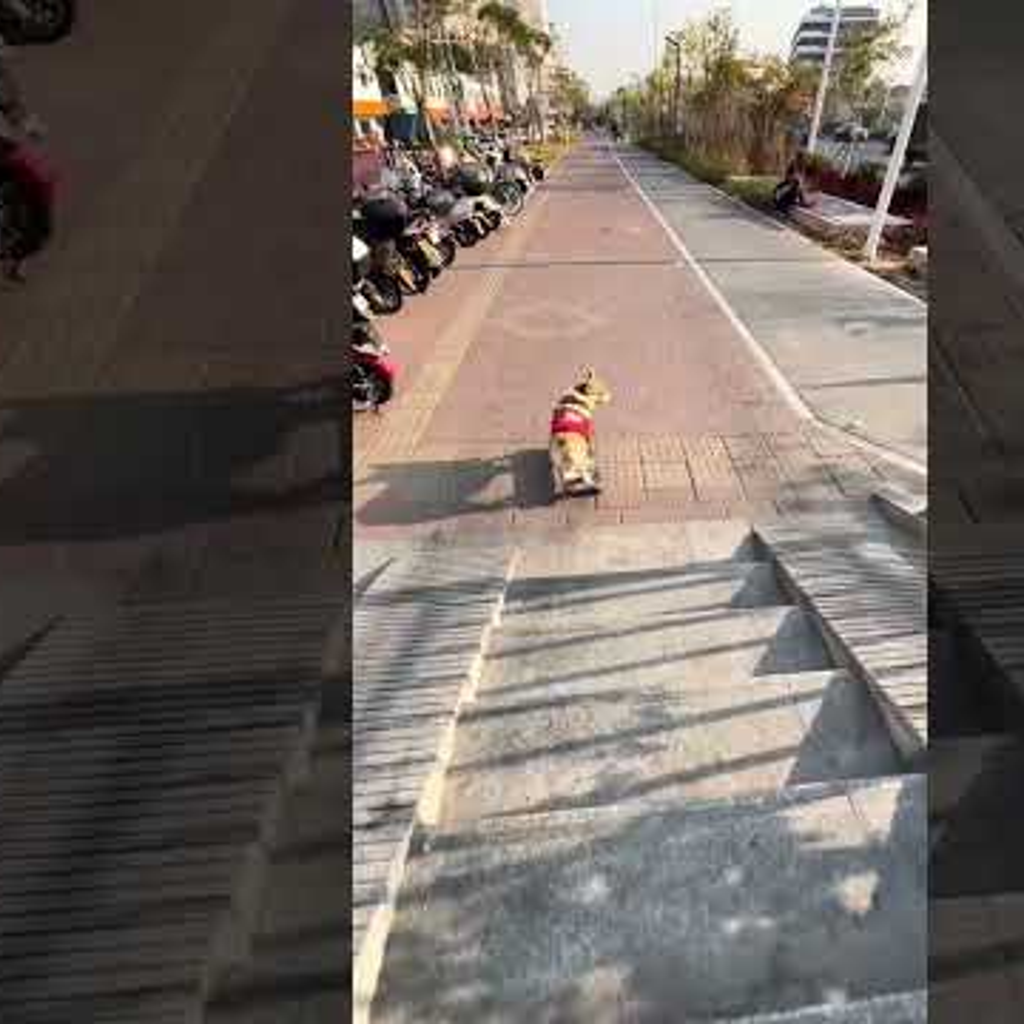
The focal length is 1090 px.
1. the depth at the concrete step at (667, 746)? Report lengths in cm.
Maybe 431.7 centimeters.
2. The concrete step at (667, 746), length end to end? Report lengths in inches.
Around 66.9 inches long.
